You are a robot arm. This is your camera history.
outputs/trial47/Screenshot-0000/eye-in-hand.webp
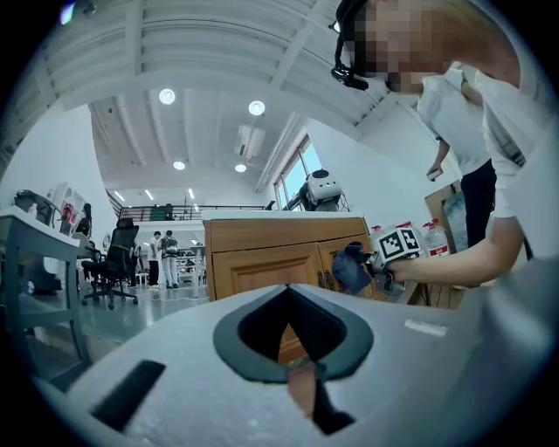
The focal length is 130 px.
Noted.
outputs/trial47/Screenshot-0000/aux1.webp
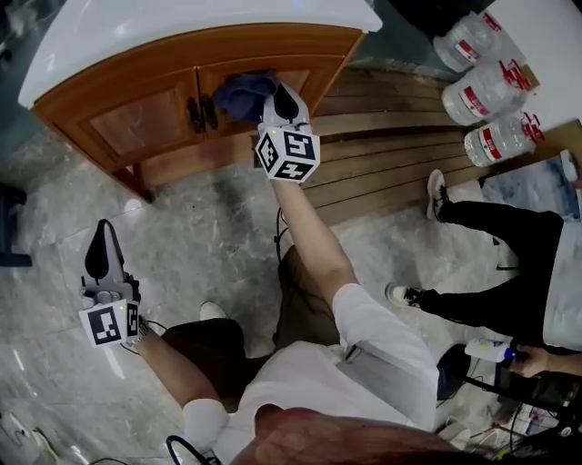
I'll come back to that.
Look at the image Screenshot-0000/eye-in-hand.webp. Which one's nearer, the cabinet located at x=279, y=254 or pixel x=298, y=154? Pretty sure it's the cabinet located at x=279, y=254.
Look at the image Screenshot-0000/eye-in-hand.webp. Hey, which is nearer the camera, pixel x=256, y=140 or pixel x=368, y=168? Pixel x=368, y=168, it seems.
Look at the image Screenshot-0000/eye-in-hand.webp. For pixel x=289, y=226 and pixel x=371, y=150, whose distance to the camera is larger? Pixel x=371, y=150 sits farther back.
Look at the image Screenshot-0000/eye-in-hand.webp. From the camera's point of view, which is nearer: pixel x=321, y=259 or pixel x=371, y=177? I'd say pixel x=321, y=259.
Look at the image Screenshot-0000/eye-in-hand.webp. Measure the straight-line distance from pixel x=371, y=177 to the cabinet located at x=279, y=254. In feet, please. It's about 9.1 feet.
